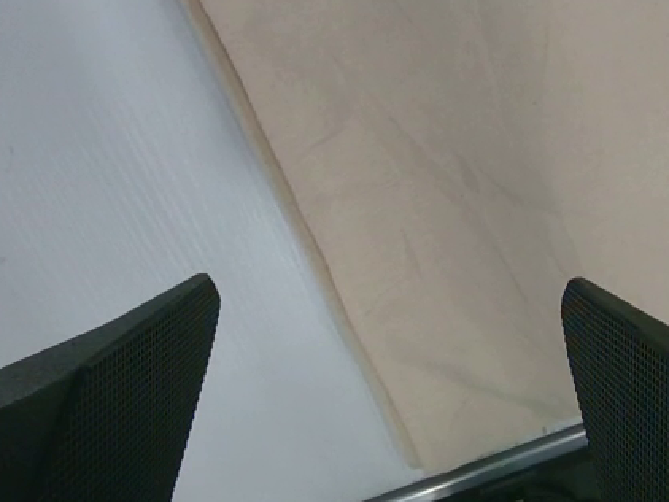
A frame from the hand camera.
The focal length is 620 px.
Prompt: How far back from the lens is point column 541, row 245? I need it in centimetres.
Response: Around 30.0 cm.

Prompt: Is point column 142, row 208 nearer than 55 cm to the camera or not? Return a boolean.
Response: True

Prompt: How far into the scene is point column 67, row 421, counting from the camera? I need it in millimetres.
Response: Somewhere near 88 mm.

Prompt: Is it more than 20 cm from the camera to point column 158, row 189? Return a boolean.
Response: True

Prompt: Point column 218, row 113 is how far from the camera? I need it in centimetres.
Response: Its depth is about 27.6 cm.

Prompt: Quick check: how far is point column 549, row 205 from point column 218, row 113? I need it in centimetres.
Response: Roughly 16.1 cm.

